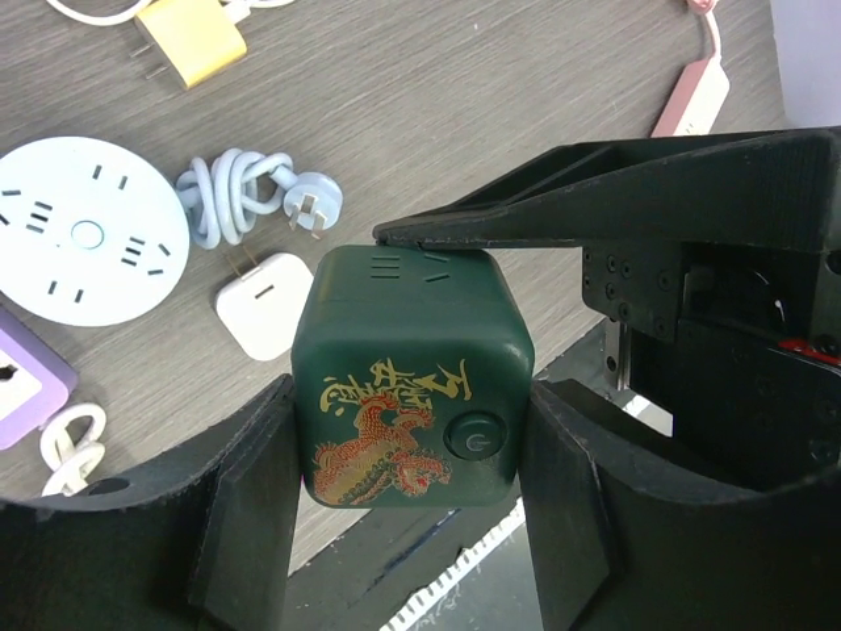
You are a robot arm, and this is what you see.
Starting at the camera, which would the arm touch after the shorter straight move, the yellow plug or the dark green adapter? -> the dark green adapter
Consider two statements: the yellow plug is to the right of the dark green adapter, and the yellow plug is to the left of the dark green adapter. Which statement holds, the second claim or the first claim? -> the second claim
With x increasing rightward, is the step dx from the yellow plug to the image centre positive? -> yes
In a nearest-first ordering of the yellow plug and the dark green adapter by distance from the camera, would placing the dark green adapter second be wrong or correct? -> wrong
